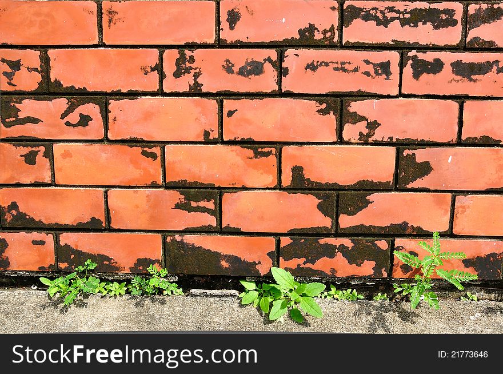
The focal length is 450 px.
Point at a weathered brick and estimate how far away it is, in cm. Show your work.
Position in the image: (337, 167)
Edge pixels: (281, 166), (393, 167)
Apparent size = √((393 - 281)² + (167 - 166)²) = 112 px
Actual size ≈ 21.4 cm
Distance from the camera = focal length × actual size / apparent size = 450 × 21.4 / 112 = 86.0 cm
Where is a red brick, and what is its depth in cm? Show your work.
Position in the image: (399, 121)
Edge pixels: (342, 121), (456, 120)
Apparent size = √((456 - 342)² + (121 - 120)²) = 114 px
Actual size ≈ 21.4 cm
Distance from the camera = focal length × actual size / apparent size = 450 × 21.4 / 114 = 84.5 cm
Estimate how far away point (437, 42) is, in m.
0.82
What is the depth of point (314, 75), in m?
0.84
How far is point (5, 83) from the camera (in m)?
0.86
